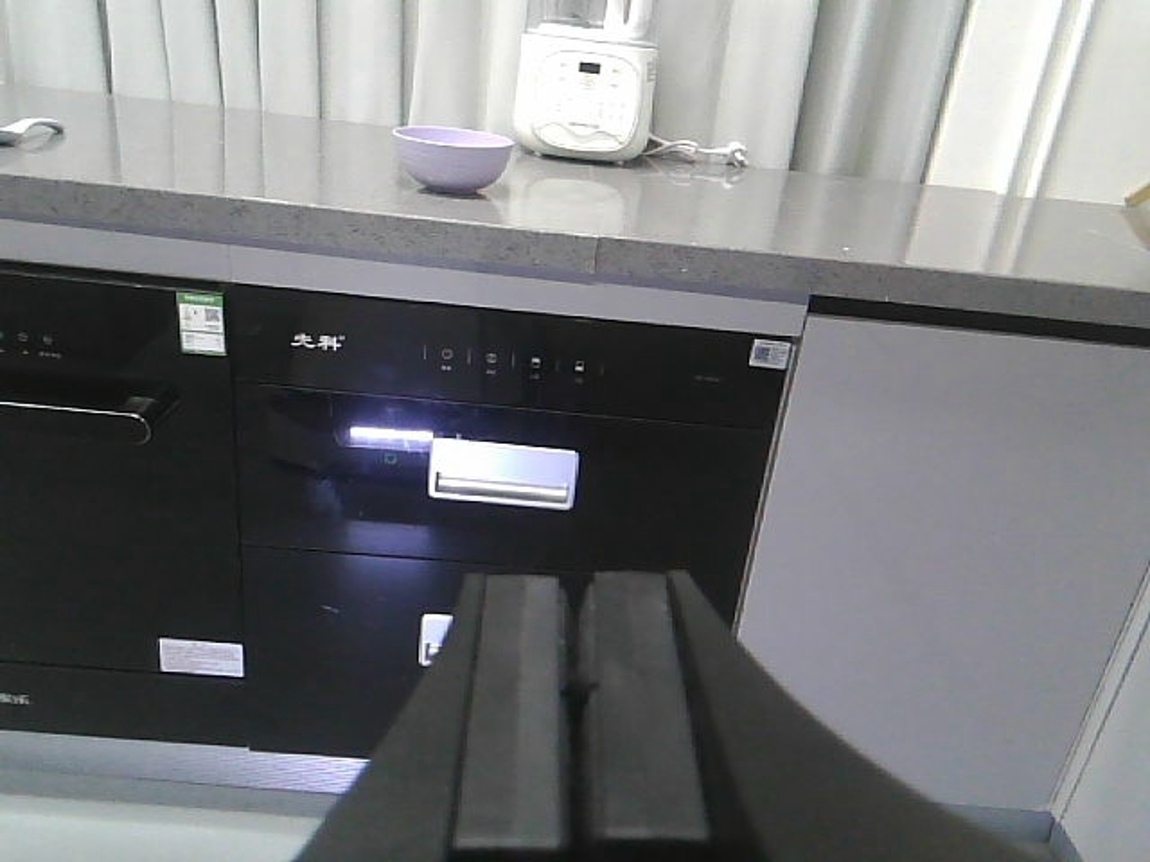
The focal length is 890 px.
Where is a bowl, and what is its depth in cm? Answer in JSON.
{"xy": [450, 160], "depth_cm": 95.6}
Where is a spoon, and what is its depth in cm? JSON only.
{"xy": [29, 124], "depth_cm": 101.2}
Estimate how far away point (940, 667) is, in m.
1.121
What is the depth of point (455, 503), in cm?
102.4
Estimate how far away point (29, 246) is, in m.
0.897
